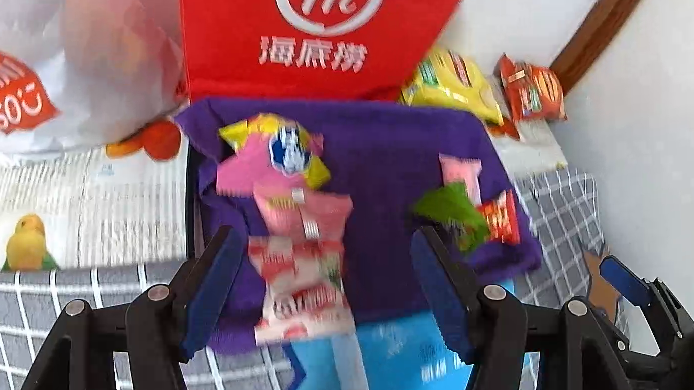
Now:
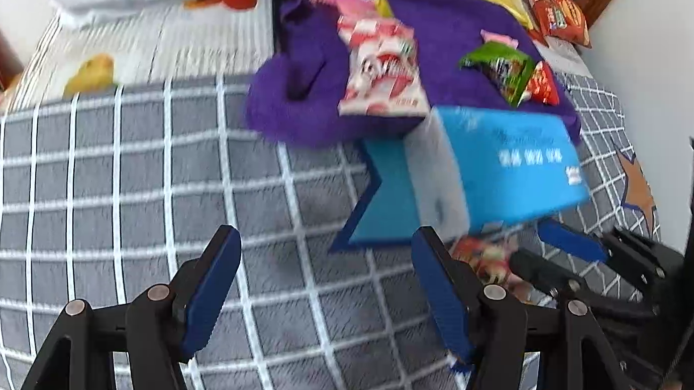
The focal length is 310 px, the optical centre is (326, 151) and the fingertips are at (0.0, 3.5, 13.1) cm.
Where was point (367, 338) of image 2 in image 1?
out of view
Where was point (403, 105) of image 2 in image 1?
[324, 323]
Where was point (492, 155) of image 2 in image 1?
[413, 373]
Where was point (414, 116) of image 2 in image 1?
[336, 334]
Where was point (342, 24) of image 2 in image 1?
[253, 247]
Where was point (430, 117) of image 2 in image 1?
[352, 337]
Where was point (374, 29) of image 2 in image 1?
[290, 253]
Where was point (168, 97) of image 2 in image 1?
[98, 291]
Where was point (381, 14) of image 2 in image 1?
[311, 190]
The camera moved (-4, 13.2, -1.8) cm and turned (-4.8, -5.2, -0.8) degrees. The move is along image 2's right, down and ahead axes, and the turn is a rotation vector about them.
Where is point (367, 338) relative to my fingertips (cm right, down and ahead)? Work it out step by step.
Same point in image 1: out of view, so can't triangulate
Depth by eye ≈ 16.7 cm
Right of the camera ≈ 2.6 cm
Down from the camera ≈ 11.7 cm
From the fingertips = (right, down, depth) − fingertips = (2.6, 11.7, 16.7) − (0.0, 3.5, 13.1) = (2.6, 8.2, 3.6) cm
Between the fingers? no
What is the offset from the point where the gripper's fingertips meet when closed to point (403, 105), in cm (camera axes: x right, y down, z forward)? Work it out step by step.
Same point in image 1: (324, 323)
Lens distortion: too large to triangulate
Depth by eye ≈ 20.9 cm
Right of the camera ≈ 5.4 cm
Down from the camera ≈ -3.2 cm
From the fingertips = (right, down, depth) − fingertips = (5.4, -3.2, 20.9) − (0.0, 3.5, 13.1) = (5.4, -6.7, 7.8) cm
Between the fingers? no
